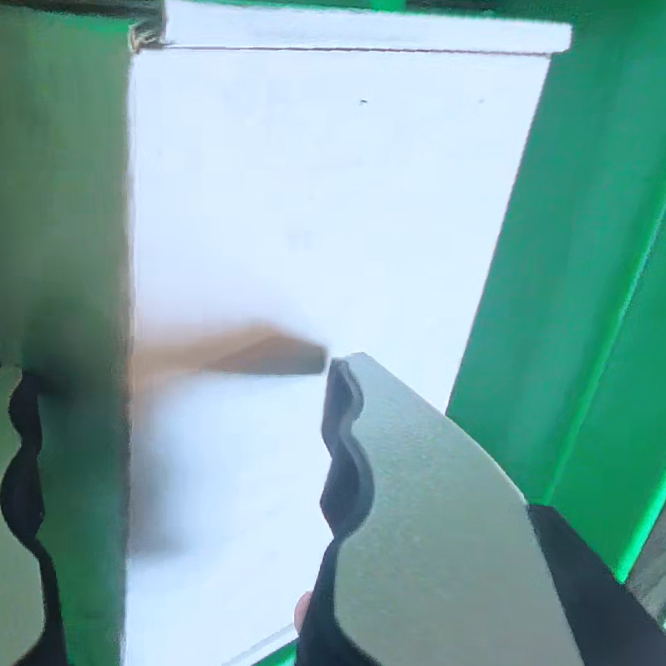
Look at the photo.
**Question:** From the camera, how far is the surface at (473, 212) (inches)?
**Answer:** ~6 inches

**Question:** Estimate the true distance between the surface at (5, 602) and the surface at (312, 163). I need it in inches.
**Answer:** ~3 inches

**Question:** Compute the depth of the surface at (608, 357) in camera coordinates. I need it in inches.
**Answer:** ~8 inches

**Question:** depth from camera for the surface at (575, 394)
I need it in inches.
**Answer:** ~8 inches

